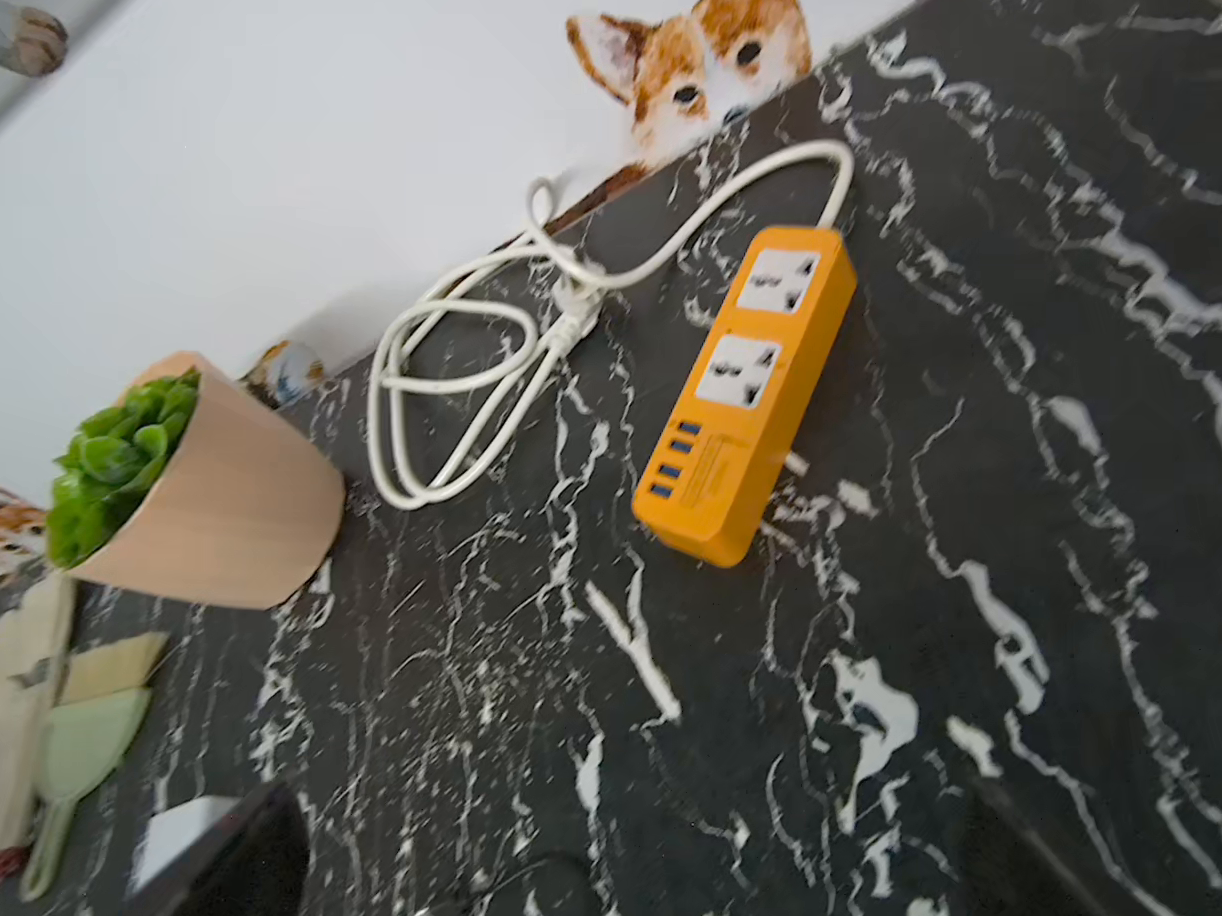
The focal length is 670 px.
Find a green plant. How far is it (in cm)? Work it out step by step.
Position in the image: (119, 459)
Endpoints: (76, 432), (152, 485)
Span in the image = √((152 - 76)² + (485 - 432)²) = 93 px
True span ≈ 4.5 cm
Depth = focal length × true span / span in the image = 670 × 4.5 / 93 = 32.4 cm
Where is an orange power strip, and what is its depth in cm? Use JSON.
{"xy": [747, 395], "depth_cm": 31.0}
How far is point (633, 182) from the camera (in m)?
0.512
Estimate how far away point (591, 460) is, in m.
0.380
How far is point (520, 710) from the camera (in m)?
0.327
